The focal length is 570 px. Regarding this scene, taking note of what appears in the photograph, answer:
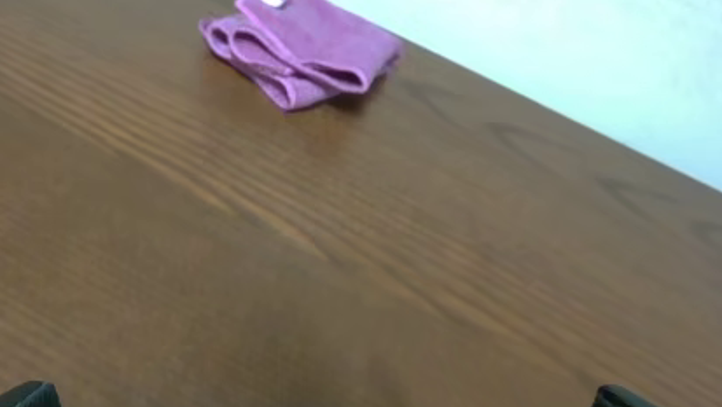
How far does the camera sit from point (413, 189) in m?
0.413

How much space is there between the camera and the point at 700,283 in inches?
18.43

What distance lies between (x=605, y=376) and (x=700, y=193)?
13.30 inches

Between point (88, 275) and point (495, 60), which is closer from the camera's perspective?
point (88, 275)

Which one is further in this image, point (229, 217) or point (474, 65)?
point (474, 65)

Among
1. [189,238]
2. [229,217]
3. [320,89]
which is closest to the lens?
[189,238]

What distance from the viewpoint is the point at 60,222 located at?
10.85 inches

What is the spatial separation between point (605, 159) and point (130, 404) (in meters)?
0.496

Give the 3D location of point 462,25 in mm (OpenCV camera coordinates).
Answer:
(104, -186, 607)

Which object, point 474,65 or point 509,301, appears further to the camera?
point 474,65

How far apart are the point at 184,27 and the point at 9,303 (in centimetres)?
29.3

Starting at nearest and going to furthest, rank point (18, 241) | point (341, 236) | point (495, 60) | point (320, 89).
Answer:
point (18, 241)
point (341, 236)
point (320, 89)
point (495, 60)

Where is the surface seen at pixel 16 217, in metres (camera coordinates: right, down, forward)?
(-0.171, 0.007, 0.268)

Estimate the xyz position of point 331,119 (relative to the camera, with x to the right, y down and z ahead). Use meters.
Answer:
(-0.024, -0.065, 0.440)

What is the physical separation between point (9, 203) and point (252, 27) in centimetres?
22.1

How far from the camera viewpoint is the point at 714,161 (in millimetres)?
621

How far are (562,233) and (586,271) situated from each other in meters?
0.038

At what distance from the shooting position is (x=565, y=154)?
548 millimetres

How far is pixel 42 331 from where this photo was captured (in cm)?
23.2

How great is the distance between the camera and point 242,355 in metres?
0.262

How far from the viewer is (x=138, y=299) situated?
262 mm

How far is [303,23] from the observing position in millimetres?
455

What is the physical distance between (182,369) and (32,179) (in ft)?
0.447
